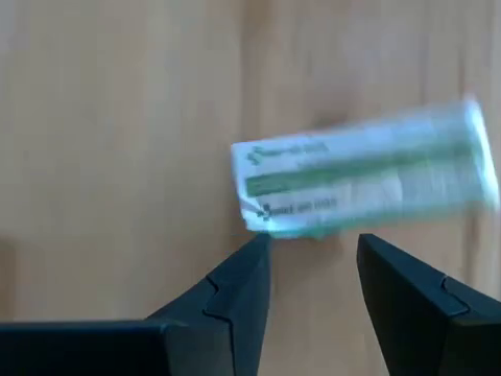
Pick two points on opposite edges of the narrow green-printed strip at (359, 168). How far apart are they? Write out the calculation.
Real size ≈ 8.4 cm
Edges: (247, 188), (478, 147)
Size in pixels = √((478 − 247)² + (188 − 147)²) = 235 px
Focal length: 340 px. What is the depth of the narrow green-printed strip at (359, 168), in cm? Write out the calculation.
Distance = focal length × real size / size in pixels = 340 × 8.4 / 235 = 12.2 cm
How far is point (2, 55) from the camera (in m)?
0.119
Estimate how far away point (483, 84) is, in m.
0.124
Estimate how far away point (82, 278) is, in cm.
11.3
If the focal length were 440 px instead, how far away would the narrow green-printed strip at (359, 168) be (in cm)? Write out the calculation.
Distance = focal length × real size / size in pixels = 440 × 8.4 / 235 = 15.7 cm
